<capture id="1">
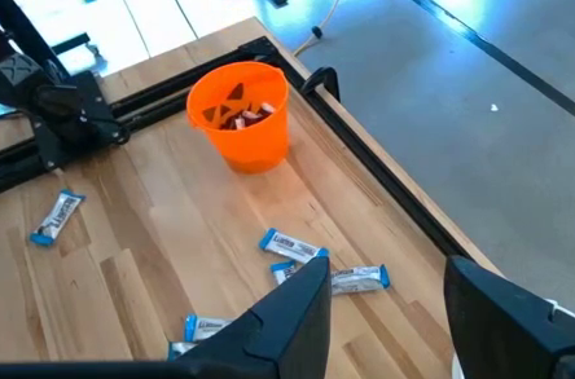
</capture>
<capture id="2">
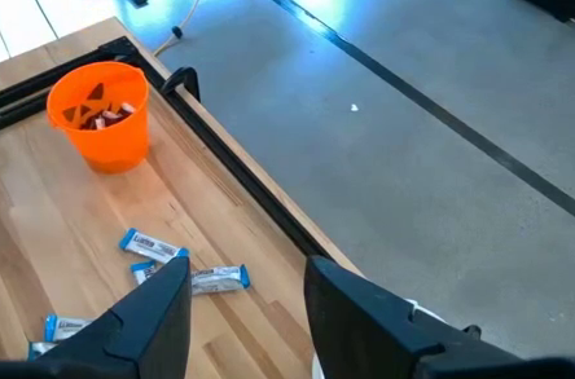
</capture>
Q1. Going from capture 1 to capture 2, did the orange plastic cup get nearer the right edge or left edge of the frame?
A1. Left edge.

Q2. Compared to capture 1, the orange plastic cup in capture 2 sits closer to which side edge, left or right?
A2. Left.

